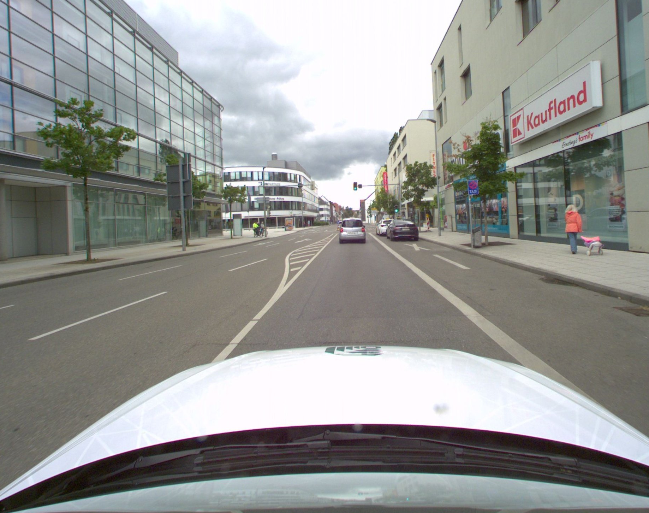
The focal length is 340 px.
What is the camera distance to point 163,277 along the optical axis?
1056 centimetres

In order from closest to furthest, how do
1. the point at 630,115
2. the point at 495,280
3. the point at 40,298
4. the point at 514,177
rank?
the point at 495,280 → the point at 40,298 → the point at 630,115 → the point at 514,177

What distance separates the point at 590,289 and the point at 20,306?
11523 mm

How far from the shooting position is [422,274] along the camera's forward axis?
8.84 meters

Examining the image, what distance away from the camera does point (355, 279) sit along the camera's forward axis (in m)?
8.38

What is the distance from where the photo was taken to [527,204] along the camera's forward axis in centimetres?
1630

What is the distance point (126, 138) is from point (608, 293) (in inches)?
791

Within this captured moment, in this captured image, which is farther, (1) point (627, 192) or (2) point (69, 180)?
(2) point (69, 180)

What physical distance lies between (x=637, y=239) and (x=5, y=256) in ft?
84.8

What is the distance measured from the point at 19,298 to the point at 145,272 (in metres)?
3.55

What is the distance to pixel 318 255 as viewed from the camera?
13784 mm

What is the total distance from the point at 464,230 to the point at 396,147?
40.4 m

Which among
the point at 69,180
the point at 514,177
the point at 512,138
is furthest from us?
the point at 69,180

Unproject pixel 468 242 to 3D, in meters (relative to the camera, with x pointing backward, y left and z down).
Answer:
(-16.96, -7.35, -0.71)

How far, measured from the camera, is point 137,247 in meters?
25.5

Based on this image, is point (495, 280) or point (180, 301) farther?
point (495, 280)

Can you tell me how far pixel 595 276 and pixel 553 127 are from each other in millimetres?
8529

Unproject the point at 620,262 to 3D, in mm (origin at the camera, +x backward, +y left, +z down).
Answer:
(-8202, -7498, 159)

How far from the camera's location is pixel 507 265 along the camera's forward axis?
1004 centimetres

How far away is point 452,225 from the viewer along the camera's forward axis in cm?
2839

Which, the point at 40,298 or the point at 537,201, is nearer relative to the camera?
the point at 40,298

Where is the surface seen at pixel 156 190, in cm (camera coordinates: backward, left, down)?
(-2761, 1315, -524)

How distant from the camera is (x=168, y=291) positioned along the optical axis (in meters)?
8.16
